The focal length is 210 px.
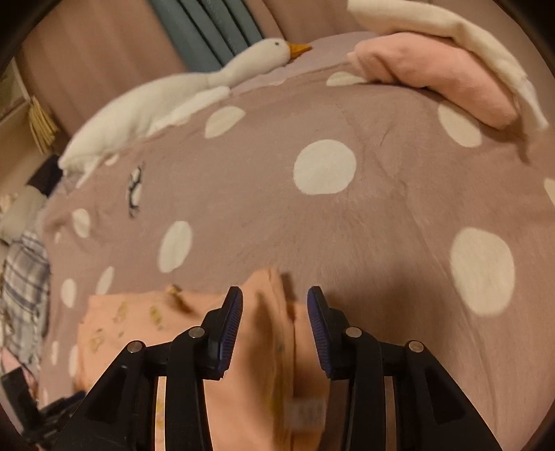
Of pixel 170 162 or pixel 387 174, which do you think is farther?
pixel 170 162

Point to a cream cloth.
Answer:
(451,31)

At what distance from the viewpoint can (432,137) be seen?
0.16m

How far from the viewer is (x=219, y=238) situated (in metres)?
0.22

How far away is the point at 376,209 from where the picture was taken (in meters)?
0.16

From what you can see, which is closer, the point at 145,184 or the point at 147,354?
the point at 147,354

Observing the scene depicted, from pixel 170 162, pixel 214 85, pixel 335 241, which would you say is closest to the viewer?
pixel 335 241

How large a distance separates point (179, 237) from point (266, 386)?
199 millimetres

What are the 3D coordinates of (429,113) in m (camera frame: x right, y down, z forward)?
(0.171, -0.140, 0.164)

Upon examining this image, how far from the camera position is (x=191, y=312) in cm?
16.8

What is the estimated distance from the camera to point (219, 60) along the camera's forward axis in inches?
27.09

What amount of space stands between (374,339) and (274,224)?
143mm

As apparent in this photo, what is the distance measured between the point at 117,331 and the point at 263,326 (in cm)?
20.6

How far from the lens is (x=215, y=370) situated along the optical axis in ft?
0.21

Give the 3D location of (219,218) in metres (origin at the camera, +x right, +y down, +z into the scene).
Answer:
(-0.063, -0.022, 0.228)

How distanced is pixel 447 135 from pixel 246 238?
24.7 centimetres

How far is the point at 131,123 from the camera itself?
14.51 inches

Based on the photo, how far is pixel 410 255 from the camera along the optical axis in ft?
0.43
